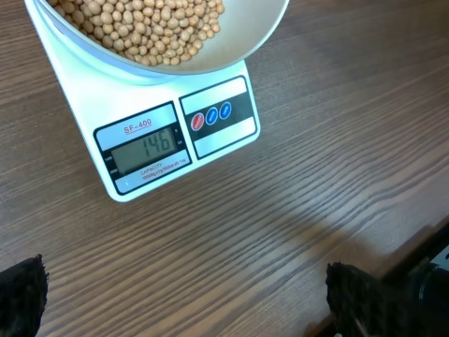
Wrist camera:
If the hand keeps moving straight where it points, how far until the fingertips are level with the scale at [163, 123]?
a) 0.164 metres
b) 0.240 metres
=> a
Relative to the gripper, how far over to the left or right is the display?
a) 0.043 metres right
b) 0.043 metres left
=> b
pointing line of jaws within 0.01 metres of the scale
a) No
b) Yes
=> a
